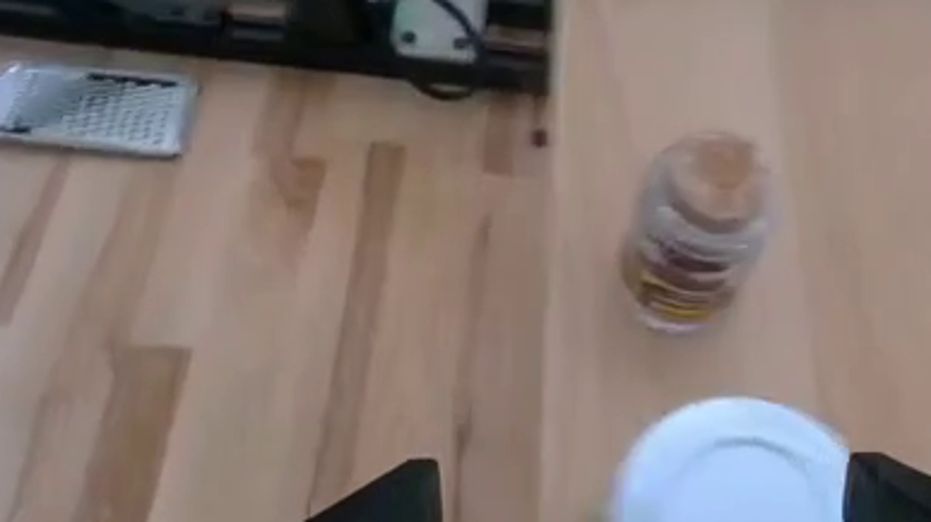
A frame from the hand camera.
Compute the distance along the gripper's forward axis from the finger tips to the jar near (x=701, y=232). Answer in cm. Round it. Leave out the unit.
12
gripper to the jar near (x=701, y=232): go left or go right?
right
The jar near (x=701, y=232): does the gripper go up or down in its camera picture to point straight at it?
up
